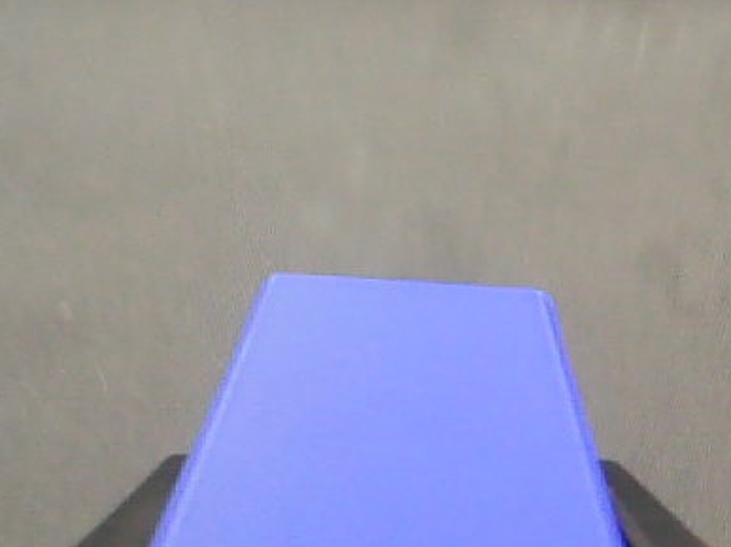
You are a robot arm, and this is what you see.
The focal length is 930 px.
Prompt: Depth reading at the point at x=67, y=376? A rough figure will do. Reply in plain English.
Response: 41 centimeters or so.

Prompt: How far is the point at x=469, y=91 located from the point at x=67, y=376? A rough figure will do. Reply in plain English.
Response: They're about 26 centimeters apart.

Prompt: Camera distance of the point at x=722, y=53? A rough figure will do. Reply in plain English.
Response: It's 53 centimeters away.

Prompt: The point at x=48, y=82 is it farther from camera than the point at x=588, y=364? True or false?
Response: True

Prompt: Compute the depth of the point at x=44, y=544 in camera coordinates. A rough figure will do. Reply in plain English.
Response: Around 36 centimeters.

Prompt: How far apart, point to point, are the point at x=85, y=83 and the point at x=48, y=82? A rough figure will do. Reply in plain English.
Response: Approximately 2 centimeters.

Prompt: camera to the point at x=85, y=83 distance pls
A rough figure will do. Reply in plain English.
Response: Maybe 53 centimeters.

